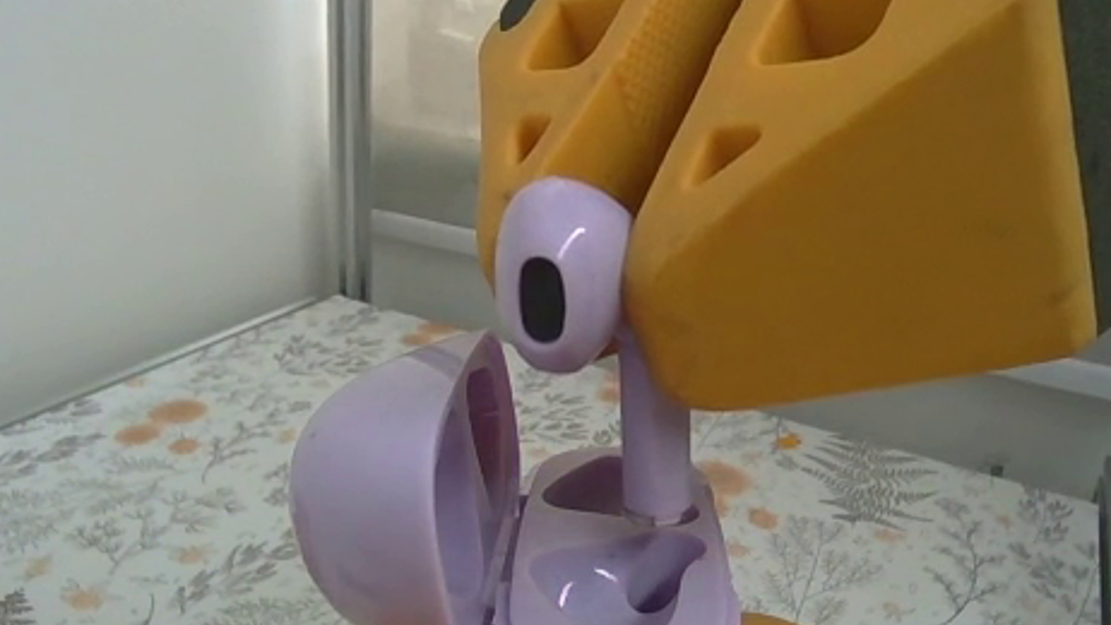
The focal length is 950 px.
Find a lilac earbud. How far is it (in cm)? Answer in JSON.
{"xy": [563, 241], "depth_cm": 6.9}
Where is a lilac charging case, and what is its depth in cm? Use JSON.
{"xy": [612, 614], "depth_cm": 7.8}
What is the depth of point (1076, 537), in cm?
64.5
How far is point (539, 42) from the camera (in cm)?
9.8
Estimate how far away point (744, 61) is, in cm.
7.7
